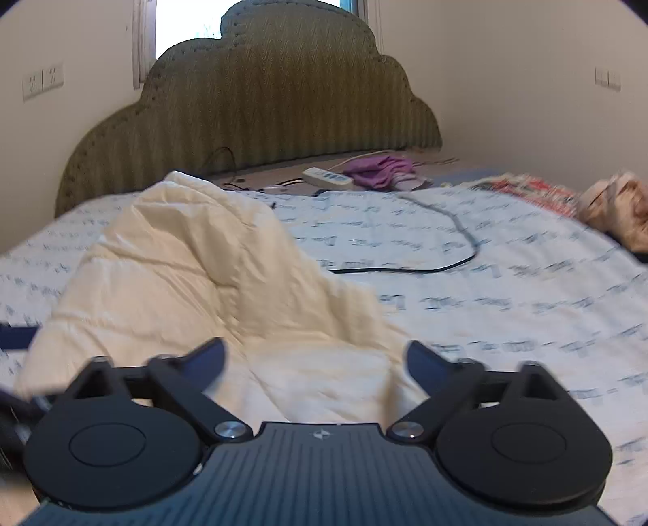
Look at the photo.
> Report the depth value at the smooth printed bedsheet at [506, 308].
275 mm.
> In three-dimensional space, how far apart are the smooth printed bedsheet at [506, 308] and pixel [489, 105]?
1745 mm.
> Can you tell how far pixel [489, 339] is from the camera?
241 mm.
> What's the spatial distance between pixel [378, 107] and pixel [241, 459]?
1623 mm.
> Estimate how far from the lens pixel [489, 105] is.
1409 mm.
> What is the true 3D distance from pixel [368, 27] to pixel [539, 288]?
1509 mm.
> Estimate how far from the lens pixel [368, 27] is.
1138 mm.
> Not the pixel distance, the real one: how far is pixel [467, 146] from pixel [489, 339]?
1826 mm.
